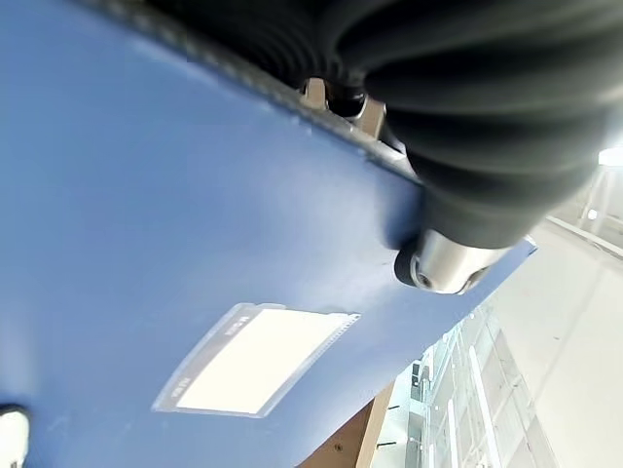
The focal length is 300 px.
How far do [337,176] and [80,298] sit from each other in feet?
0.259

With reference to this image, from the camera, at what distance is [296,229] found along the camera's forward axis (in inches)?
3.53

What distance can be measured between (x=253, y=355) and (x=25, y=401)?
0.257 feet

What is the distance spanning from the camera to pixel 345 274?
4.27 inches

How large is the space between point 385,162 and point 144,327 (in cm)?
9.1

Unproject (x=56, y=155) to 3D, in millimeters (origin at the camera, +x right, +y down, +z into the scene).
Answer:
(-52, -19, 61)

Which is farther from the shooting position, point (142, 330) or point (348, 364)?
point (348, 364)

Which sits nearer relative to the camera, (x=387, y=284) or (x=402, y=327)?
(x=387, y=284)

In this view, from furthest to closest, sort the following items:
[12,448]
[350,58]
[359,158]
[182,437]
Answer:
1. [182,437]
2. [12,448]
3. [359,158]
4. [350,58]

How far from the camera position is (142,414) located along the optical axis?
0.420ft

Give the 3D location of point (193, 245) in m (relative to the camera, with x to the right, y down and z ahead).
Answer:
(-0.034, -0.002, 0.083)

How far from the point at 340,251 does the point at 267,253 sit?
2.4 centimetres

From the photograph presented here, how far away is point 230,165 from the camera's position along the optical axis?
7.2cm

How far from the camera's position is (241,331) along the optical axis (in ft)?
0.362

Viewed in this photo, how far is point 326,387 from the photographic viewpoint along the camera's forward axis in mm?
159

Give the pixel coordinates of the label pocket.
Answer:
(255, 358)

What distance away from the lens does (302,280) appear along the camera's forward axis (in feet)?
0.339

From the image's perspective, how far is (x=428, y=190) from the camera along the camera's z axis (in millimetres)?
86
